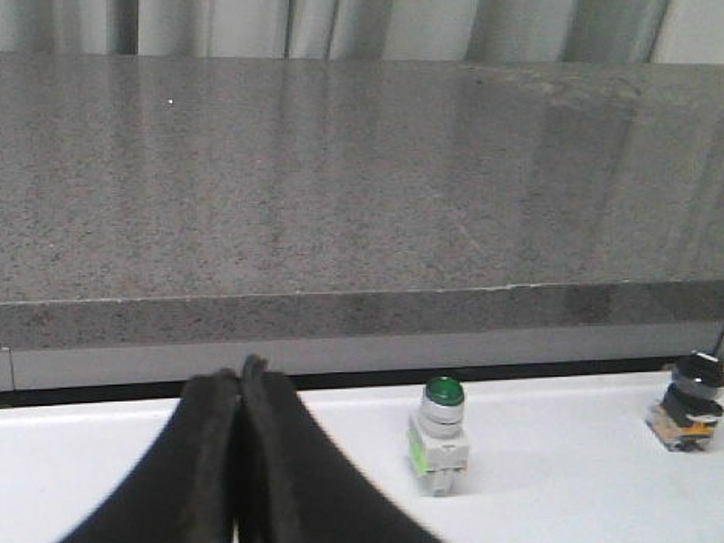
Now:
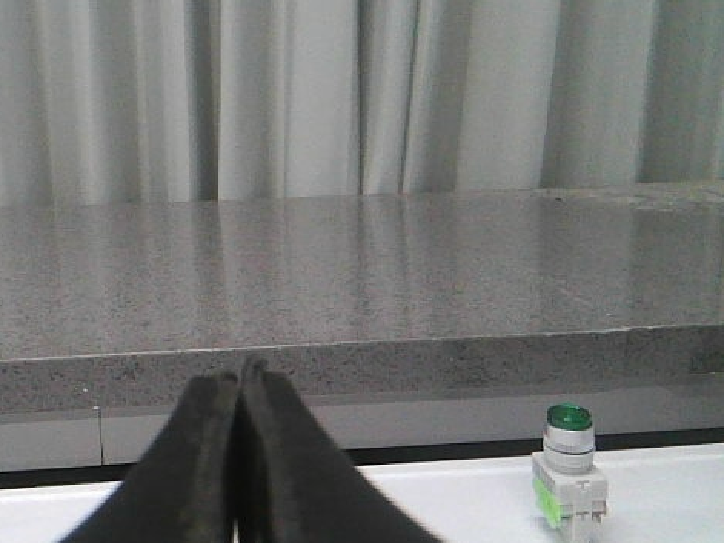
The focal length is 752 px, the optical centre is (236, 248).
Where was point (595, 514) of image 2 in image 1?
[456, 469]
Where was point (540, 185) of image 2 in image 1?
[466, 56]
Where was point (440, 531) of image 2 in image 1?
hidden
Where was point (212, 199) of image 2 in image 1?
[132, 53]
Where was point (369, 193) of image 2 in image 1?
[296, 56]
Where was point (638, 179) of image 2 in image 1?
[562, 51]
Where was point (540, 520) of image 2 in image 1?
[408, 460]
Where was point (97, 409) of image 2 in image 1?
[6, 350]
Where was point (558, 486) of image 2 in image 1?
[428, 449]
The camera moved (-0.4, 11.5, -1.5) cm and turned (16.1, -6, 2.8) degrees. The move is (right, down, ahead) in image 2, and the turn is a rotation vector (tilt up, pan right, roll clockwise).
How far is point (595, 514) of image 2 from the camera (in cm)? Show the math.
Same point in image 1: (456, 469)
Lens distortion: small
Corrected for the turn = (456, 469) rotated by (-16.1, 6, -2.8) degrees = (601, 727)
Shift in y = 727 - 514 = 213 px
Pixels from centre = 727 - 248 = 479 px
Depth = (focal length · move down - pixels from centre · move ahead) / shift = (752 · 11.5 - 479 · (-1.5)) / 213 = (8648 - (-718.5)) / 213 = 9366.5 / 213 = 44.0 cm
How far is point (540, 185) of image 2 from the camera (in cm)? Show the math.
Same point in image 1: (466, 56)
Lens distortion: small
Corrected for the turn = (466, 56) rotated by (-16.1, 6, -2.8) degrees = (542, 256)
Shift in y = 256 - 185 = 71 px
Pixels from centre = 256 - 248 = 8 px
Depth = (focal length · move down - pixels from centre · move ahead) / shift = (752 · 11.5 - 8 · (-1.5)) / 71 = (8648 - (-12)) / 71 = 8660 / 71 = 122.0 cm
